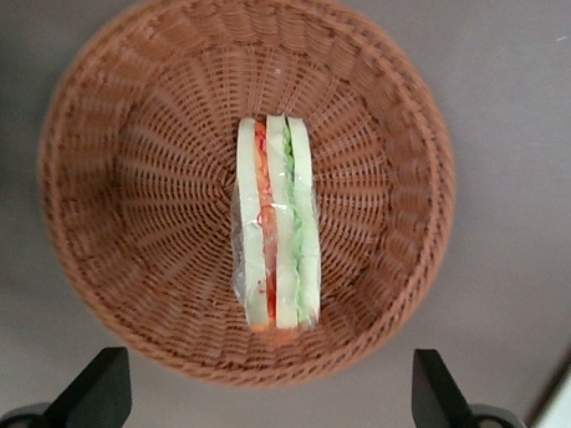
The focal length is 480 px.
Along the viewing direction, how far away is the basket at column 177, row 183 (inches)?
15.1 in.
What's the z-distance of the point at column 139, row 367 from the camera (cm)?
44.5 cm.
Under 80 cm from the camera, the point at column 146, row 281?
Yes.
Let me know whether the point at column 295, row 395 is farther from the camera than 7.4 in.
Yes.
